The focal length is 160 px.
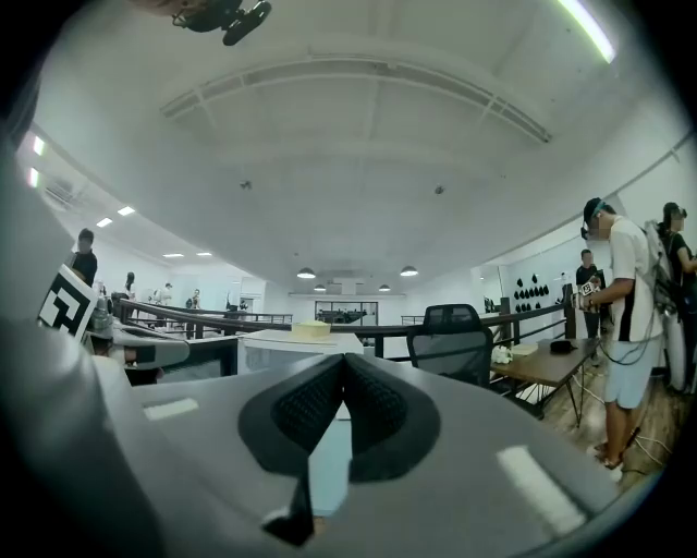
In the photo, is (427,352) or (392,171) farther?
(392,171)

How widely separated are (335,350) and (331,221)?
393.7 cm

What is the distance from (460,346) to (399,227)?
154.81 inches

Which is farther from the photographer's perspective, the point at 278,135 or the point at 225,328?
the point at 278,135

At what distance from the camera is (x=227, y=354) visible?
1.371 ft

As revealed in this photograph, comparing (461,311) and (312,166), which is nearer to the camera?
(461,311)

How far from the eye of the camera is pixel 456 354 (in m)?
0.775

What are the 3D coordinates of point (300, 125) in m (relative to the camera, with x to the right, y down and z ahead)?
(-0.632, -2.096, 1.832)

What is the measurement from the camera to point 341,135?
2022 mm

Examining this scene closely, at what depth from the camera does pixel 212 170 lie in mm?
2221

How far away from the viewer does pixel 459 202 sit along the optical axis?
10.357 ft

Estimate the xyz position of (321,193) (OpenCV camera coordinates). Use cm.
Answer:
(-47.1, -165.2, 317.9)

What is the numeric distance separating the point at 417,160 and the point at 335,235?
112.19 inches

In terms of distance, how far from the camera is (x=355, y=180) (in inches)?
113.09

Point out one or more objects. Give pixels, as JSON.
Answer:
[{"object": "microwave", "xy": [295, 351]}]

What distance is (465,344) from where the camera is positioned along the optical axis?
777mm

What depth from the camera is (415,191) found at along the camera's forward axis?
305.2 centimetres

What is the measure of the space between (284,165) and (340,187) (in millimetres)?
1133
